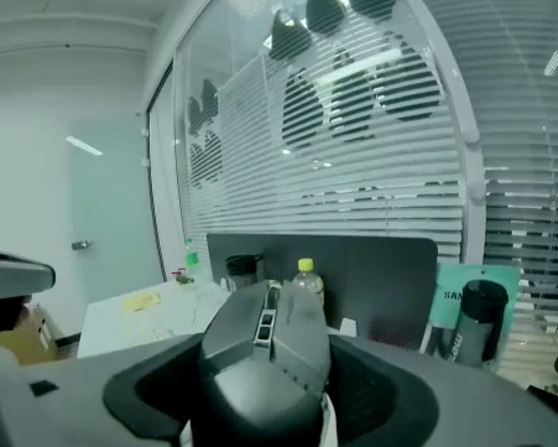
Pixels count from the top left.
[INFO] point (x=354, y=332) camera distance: 36.6 centimeters
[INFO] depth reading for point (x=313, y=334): 9.3 centimeters
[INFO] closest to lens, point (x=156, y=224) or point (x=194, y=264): Point (x=194, y=264)
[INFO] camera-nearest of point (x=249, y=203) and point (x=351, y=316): Point (x=351, y=316)
